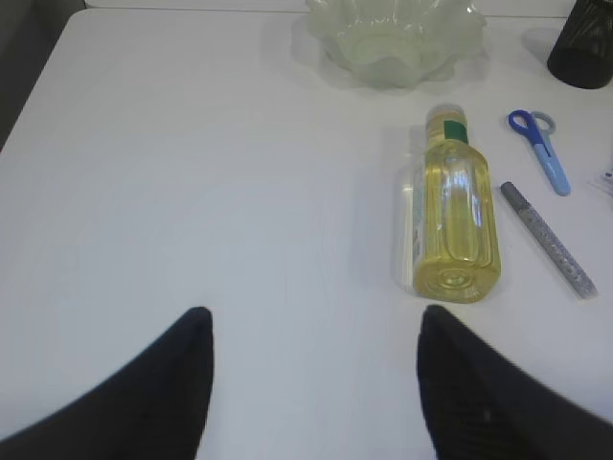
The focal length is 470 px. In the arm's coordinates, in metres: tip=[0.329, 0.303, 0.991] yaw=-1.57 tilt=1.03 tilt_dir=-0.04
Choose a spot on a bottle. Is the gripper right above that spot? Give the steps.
Bottle: at (450, 216)
Going straight down, the gripper lands: below the picture
Gap right in the picture ≈ 0.123 m
Gap up in the picture ≈ 0.183 m
Picture right, in the arm's axes = (cos(yaw), sin(yaw)) = (cos(-1.57), sin(-1.57)) = (0.001, -1.000)
Picture up, in the arm's axes = (-sin(yaw), cos(yaw)) = (1.000, 0.001)
Move = gap right * picture right + gap up * picture up = 0.123 * (0.001, -1.000) + 0.183 * (1.000, 0.001) = (0.183, -0.123) m
New position = tip + move = (0.329, 0.303) + (0.183, -0.123) = (0.512, 0.180) m
Distance to move = sqrt(0.183^2 + (-0.123)^2) = 0.220 m
Lined up (within 0.02 m)? 0.220 >= 0.02, so no
